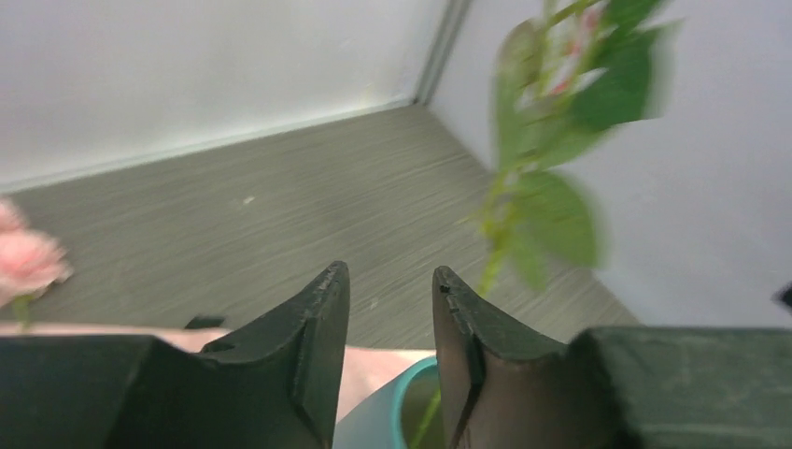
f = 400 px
(1) Would the centre of the photo get closer to the flower located at <34, 267> if the flower located at <34, 267> were nudged slightly leftward?
Solution: no
(2) To bring the flower located at <34, 267> into the middle of the view after focusing on the green stem located at <424, 423>, should I tell the operator to pan left or right?
Solution: left
(3) If a ripple spread out evenly in all directions from the camera, which object would it pass first, the flower located at <34, 267> or the green stem located at <424, 423>?
Solution: the green stem
